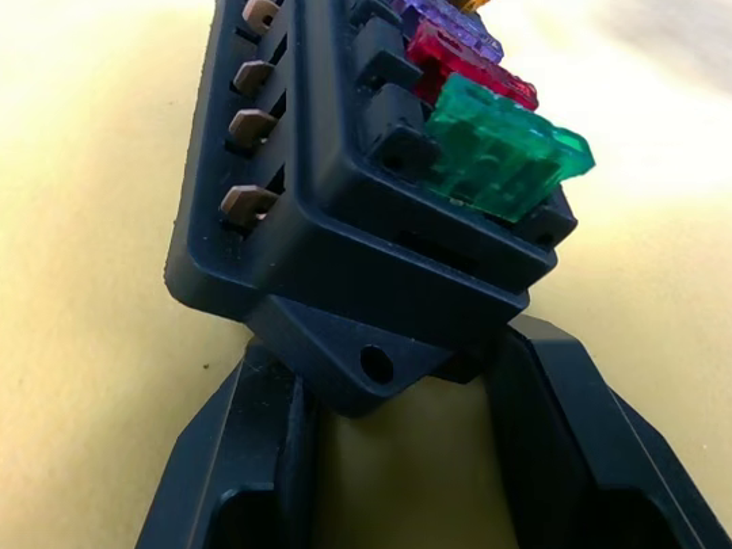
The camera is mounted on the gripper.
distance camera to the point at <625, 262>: 13 centimetres.
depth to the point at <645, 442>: 7 centimetres.
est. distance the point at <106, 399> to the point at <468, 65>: 8 centimetres.
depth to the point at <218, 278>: 6 centimetres.
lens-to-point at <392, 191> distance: 6 centimetres.
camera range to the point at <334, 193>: 6 centimetres.
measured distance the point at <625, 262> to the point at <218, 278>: 10 centimetres.
